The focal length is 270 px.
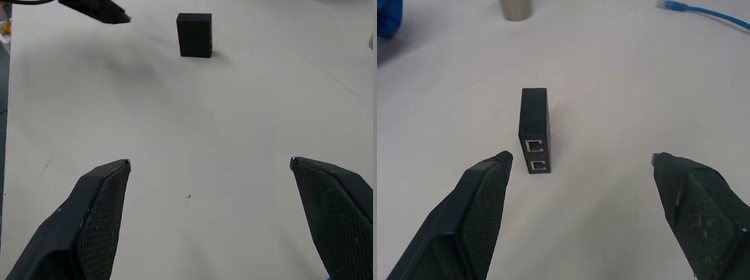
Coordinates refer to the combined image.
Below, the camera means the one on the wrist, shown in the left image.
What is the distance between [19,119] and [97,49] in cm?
15.3

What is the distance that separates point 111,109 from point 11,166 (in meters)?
0.116

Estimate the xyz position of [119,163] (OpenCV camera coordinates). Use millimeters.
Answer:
(-23, 8, 94)

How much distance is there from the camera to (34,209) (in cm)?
23.1

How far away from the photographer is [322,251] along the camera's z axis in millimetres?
81

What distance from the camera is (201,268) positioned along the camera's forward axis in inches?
7.28

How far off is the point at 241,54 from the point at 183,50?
0.079 meters

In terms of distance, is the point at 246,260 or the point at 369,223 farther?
the point at 246,260

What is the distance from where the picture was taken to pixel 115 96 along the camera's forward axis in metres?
0.324

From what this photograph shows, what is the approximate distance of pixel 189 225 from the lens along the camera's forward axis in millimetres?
207

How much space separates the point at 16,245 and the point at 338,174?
236 millimetres

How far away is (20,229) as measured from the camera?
220mm

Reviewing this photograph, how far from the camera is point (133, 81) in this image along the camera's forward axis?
1.120 ft

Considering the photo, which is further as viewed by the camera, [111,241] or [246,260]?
[246,260]

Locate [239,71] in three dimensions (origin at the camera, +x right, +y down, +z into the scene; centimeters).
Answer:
(6.8, -8.7, 34.4)

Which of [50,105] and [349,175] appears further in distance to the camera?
[50,105]

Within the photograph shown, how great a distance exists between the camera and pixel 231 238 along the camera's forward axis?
7.77 inches

